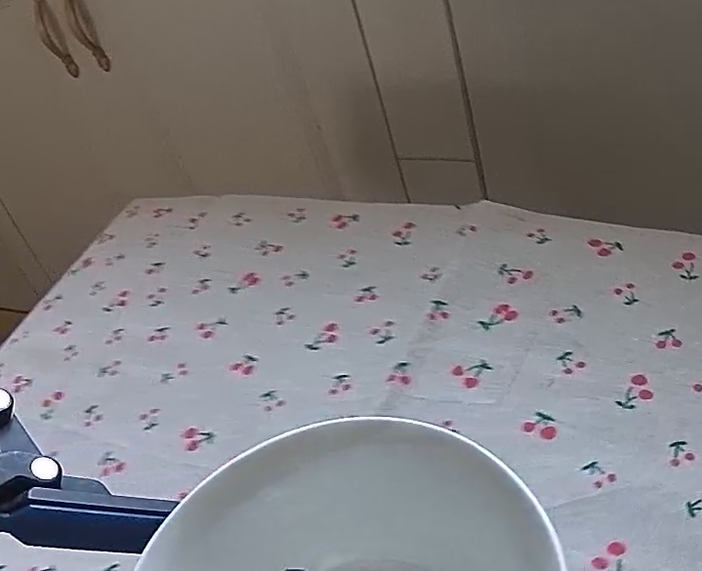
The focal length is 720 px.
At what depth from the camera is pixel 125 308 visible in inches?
16.56

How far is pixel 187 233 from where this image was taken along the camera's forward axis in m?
0.459

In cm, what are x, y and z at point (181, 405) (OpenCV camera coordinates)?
(-8.3, 5.6, 34.2)

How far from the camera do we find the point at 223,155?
81.8 cm

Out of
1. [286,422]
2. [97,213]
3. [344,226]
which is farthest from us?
[97,213]

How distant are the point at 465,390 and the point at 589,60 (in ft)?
1.206

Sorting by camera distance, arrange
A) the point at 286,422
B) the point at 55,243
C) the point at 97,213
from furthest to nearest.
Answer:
1. the point at 55,243
2. the point at 97,213
3. the point at 286,422

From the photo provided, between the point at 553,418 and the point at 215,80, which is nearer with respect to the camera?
the point at 553,418

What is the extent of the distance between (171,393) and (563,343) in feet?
0.618

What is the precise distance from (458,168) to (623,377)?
436 mm

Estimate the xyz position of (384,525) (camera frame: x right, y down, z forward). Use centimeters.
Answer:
(0.7, 5.4, 15.9)

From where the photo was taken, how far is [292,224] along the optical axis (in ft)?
1.412

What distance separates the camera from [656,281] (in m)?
0.308

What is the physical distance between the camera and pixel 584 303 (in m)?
0.313

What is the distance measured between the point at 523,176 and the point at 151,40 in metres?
0.418

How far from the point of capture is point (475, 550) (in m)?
0.145

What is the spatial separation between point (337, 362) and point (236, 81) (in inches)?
19.17

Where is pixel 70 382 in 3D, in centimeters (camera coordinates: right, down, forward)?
(-15.8, 4.9, 38.7)

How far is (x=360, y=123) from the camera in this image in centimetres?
70.4

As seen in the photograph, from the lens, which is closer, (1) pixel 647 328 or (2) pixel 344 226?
(1) pixel 647 328

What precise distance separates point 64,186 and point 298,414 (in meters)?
0.821

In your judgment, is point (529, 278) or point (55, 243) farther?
point (55, 243)

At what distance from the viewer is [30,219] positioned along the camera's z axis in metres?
1.114
